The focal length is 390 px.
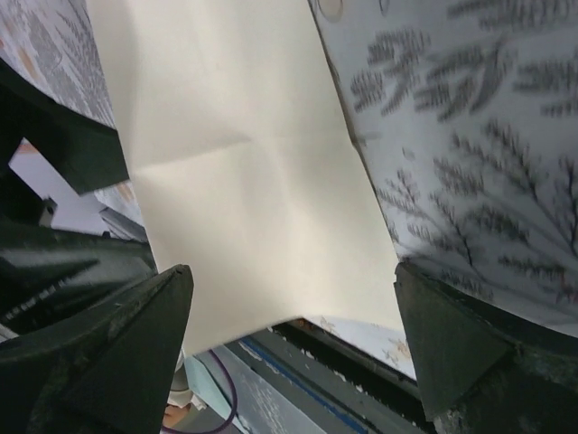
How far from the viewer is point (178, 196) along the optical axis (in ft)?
0.62

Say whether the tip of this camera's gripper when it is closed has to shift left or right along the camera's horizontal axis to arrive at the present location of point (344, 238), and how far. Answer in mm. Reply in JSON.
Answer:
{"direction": "right", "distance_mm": 22}

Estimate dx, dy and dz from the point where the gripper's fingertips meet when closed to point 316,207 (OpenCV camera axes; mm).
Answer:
(10, -24, 22)

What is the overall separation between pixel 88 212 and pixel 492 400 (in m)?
0.85

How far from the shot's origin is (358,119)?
12.6cm

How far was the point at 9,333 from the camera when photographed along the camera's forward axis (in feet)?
0.61

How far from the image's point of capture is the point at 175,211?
0.19 m

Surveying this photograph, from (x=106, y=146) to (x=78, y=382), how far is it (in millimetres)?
212

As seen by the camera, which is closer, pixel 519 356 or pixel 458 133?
pixel 519 356

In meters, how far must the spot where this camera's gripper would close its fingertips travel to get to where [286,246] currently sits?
0.05

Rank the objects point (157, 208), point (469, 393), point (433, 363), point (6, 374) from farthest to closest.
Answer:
point (157, 208) → point (433, 363) → point (469, 393) → point (6, 374)

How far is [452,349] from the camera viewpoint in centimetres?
9.5

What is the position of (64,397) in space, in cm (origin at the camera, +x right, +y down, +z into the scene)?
(-3.9, 3.1, 6.8)

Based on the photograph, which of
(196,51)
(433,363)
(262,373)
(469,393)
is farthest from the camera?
(262,373)

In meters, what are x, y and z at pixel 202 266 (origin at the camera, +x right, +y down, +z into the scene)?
(-0.044, 0.025, 0.199)

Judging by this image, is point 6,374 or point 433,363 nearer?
point 6,374

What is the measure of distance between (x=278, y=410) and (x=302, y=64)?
1.481 feet

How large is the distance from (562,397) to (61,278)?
203 mm

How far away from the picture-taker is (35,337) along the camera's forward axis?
0.260 feet

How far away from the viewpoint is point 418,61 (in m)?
0.10

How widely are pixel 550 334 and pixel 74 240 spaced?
0.18 m

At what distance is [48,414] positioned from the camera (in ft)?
0.21

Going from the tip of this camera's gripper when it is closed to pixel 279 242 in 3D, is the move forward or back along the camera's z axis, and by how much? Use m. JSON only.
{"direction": "forward", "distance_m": 0.048}

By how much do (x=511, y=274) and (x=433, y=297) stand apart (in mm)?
26

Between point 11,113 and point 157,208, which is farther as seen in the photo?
point 11,113

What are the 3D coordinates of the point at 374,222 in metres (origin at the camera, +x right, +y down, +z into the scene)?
(0.032, 0.002, 0.148)

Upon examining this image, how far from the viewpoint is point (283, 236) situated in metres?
0.19
